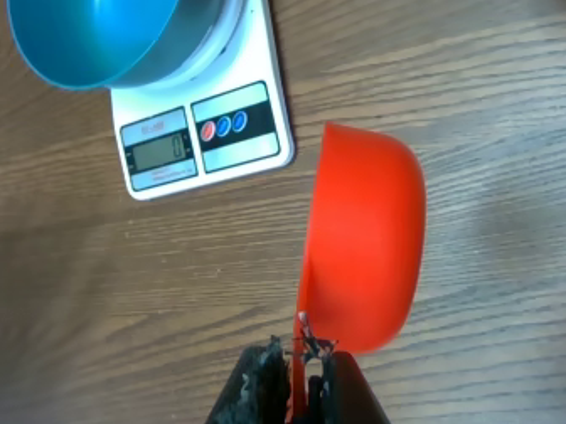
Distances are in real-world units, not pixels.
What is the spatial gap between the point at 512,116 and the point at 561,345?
0.140 meters

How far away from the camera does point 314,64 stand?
394mm

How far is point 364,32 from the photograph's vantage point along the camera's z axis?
37.5 centimetres

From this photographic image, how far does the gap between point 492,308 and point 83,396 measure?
14.21 inches

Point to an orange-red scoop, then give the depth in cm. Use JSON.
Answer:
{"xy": [364, 243], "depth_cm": 12.1}

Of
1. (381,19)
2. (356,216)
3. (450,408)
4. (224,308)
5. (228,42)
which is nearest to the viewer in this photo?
(356,216)

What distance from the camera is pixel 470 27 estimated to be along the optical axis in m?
0.341

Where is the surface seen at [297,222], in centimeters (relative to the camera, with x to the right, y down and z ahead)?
(1.1, 0.7, 40.0)

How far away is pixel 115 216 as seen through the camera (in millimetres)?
484

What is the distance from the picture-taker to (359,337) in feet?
0.413

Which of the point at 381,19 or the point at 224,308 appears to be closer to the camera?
the point at 381,19

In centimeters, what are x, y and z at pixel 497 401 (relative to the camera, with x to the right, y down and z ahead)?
(13.1, 11.6, 33.3)

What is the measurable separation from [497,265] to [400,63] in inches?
5.81

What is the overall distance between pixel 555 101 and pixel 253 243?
0.753 feet

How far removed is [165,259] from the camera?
457mm

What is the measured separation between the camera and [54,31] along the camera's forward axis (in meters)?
0.417

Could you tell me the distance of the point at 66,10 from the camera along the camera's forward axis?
427 millimetres
